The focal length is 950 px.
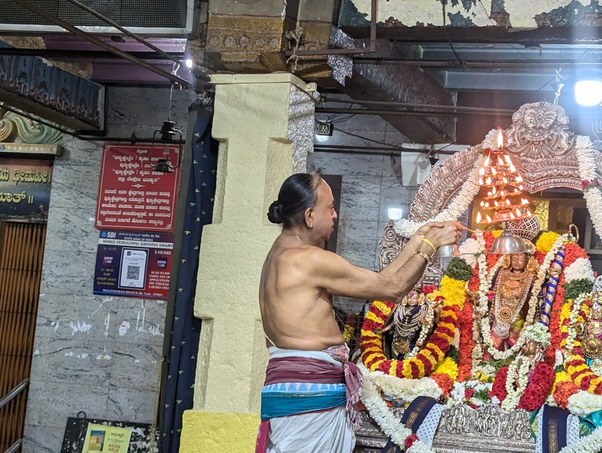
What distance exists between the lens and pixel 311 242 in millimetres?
4558

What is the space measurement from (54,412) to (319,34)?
5.21 m

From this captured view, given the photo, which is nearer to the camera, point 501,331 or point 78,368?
point 501,331

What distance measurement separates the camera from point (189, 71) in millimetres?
7586

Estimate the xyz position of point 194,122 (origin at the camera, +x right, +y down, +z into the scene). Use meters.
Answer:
(-0.70, -0.68, 6.25)

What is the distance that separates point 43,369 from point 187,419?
396 centimetres

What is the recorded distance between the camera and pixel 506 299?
6607mm

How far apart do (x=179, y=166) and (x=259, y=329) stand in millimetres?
3727

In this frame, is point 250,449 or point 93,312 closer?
point 250,449

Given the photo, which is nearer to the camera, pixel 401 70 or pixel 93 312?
pixel 401 70

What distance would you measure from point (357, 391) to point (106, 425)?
5.20 m

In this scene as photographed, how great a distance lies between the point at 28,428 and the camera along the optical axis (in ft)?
31.1

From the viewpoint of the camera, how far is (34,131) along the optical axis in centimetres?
986

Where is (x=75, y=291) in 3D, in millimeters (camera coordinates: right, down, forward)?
(-2231, 643, 9521)

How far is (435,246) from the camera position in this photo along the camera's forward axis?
4.34 meters

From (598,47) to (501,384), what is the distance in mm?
3398

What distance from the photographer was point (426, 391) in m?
6.16

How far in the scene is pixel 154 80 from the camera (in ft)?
31.4

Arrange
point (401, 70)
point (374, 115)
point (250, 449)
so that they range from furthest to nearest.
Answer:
point (374, 115) > point (401, 70) > point (250, 449)

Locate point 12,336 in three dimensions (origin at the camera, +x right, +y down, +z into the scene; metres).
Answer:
(-3.11, 1.19, 10.39)

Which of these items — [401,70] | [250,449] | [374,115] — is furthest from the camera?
[374,115]

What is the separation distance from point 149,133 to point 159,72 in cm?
339

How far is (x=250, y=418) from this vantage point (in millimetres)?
5853
